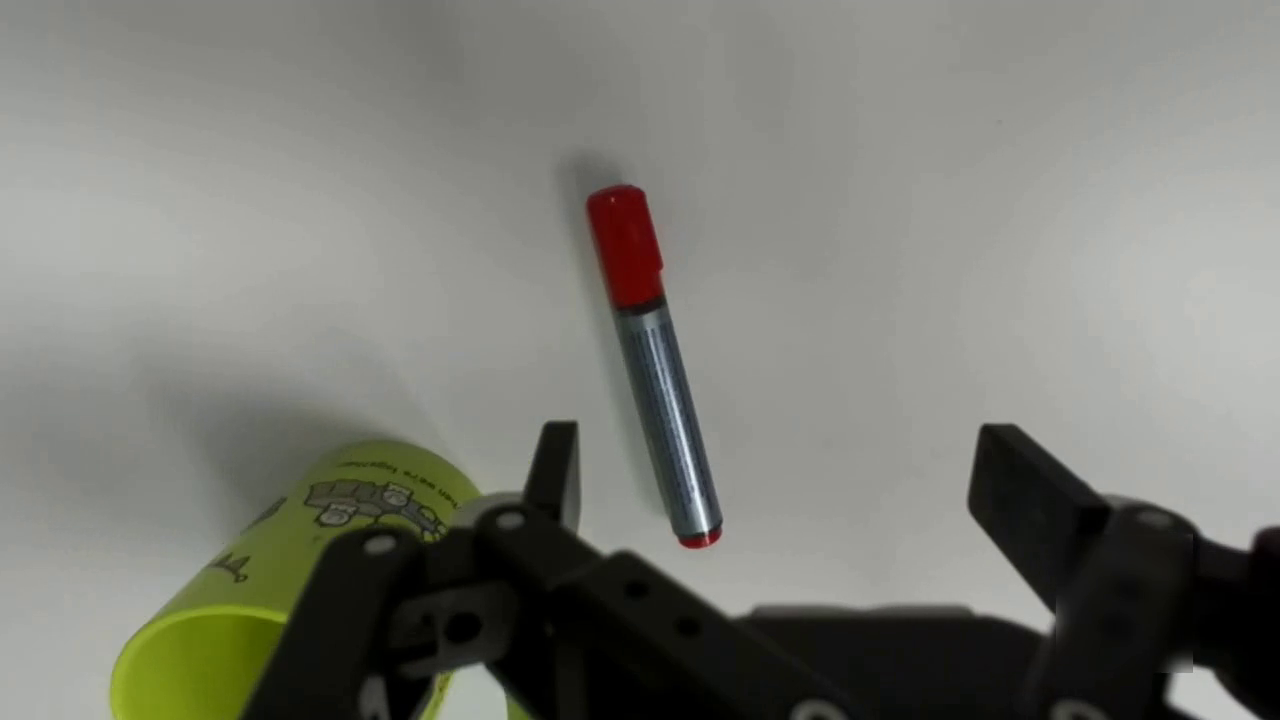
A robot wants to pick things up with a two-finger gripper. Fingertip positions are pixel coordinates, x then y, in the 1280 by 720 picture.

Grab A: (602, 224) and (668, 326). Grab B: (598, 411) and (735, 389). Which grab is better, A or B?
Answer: B

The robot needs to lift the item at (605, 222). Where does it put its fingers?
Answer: [[600, 381], [717, 358]]

